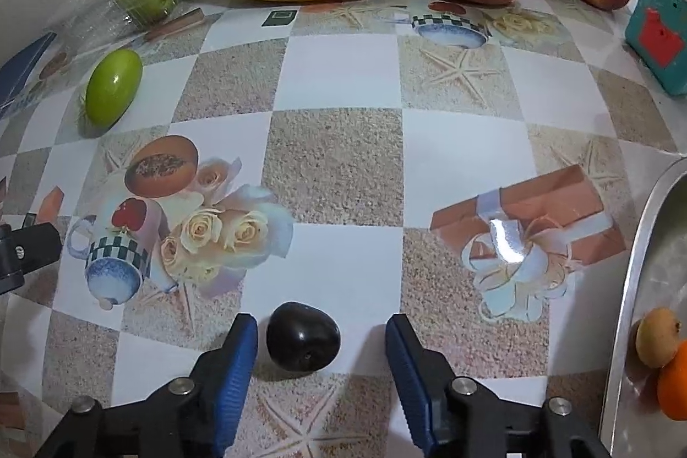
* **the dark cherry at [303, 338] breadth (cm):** 2.6
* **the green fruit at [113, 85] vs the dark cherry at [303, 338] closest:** dark cherry
